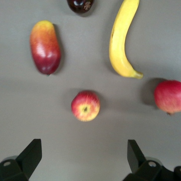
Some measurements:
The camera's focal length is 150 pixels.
Where is the apple seen at <85, 106> vertically relative to where my hand is pointing, in the wrist camera image? That's 0.5 in up, gripper frame.
Distance the end effector must still advance to draw level with the apple seen at <85, 106>? The apple seen at <85, 106>: 7.2 in.
